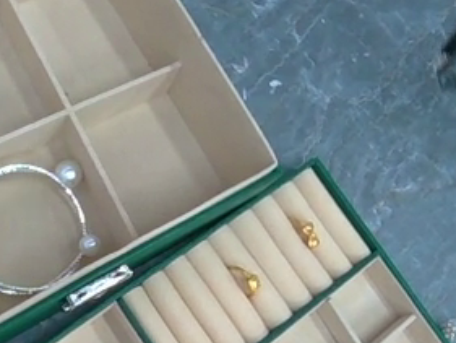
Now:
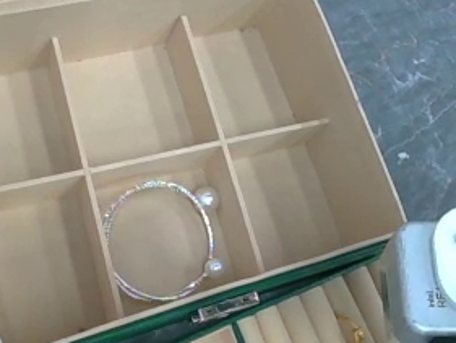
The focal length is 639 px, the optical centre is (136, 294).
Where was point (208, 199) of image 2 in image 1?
[70, 173]
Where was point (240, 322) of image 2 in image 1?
[127, 295]
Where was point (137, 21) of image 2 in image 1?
out of view
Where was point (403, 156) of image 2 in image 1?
[275, 84]
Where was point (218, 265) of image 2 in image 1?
[92, 241]
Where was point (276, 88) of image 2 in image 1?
[125, 39]
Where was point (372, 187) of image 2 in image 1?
[235, 126]
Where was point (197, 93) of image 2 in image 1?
[34, 62]
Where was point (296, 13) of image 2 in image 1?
out of view
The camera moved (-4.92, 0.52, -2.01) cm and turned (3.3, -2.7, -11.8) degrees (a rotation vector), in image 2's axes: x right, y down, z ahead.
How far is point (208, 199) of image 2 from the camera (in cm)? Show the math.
Same point in image 1: (70, 173)
Lens distortion: small
Without the rotation = (70, 173) rotated by (-3.3, 2.7, 11.8) degrees = (123, 203)
Shift in x = 123 - 208 = -85 px
Pixels from centre = 123 - 136 = -13 px
Depth = (focal length × move right - pixels from centre × move ahead) / shift = (639 × (-4.92) - (-13) × (-2.01)) / (-85) = (-3143.88 - 26.13) / (-85) = -3170.01 / (-85) = 37.3 cm
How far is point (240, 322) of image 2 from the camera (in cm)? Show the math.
Same point in image 1: (127, 295)
Lens distortion: small
Without the rotation = (127, 295) rotated by (-3.3, 2.7, 11.8) degrees = (153, 333)
Shift in x = 153 - 240 = -87 px
Pixels from centre = 153 - 136 = 17 px
Depth = (focal length × move right - pixels from centre × move ahead) / shift = (639 × (-4.92) - 17 × (-2.01)) / (-87) = (-3143.88 - (-34.17)) / (-87) = -3109.71 / (-87) = 35.7 cm
